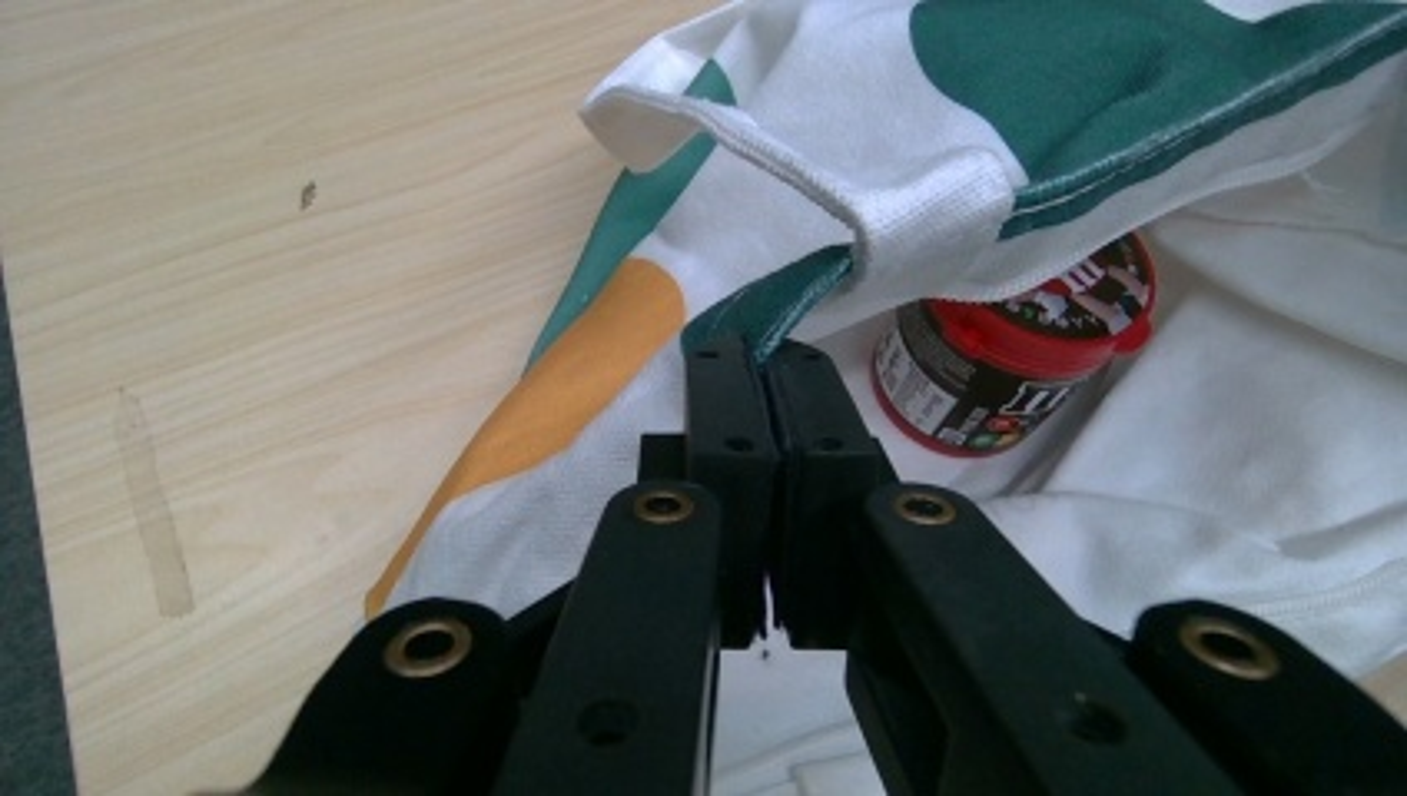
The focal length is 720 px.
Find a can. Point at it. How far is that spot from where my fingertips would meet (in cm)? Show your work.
Where the fingertips would meet: at (767, 411), depth ~ 11.2 cm
Can: at (983, 366), depth ~ 21.1 cm
Ahead = object depth - fingertip depth = 21.1 - 11.2 = 9.9 cm
Right of the fingertips ~ 7.2 cm
Down from the fingertips ~ -1.1 cm
Distance = sqrt(ahead**2 + right**2 + down**2) = sqrt(9.9**2 + 7.2**2 + (-1.1)**2) = 12.3 cm
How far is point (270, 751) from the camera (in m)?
0.204
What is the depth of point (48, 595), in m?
0.223
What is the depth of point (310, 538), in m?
0.234
